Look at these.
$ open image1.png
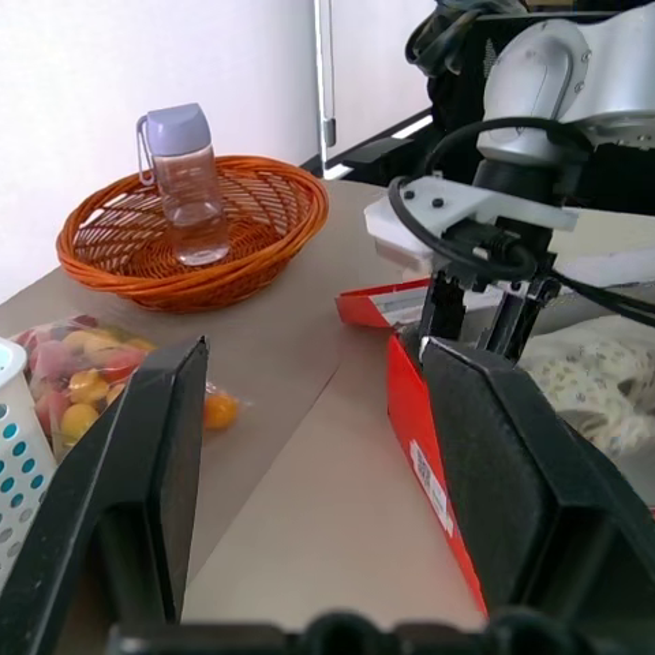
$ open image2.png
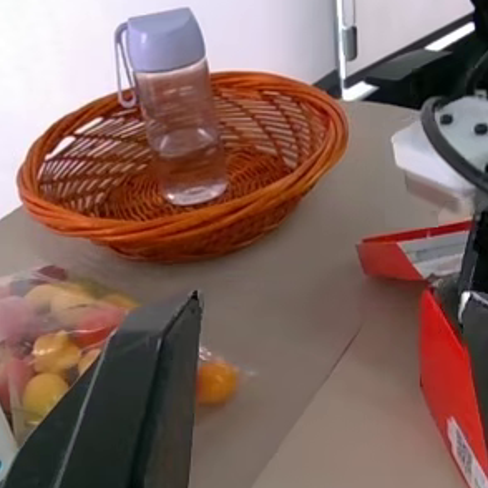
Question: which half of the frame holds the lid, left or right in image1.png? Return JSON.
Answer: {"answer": "left"}

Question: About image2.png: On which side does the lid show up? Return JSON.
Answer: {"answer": "left"}

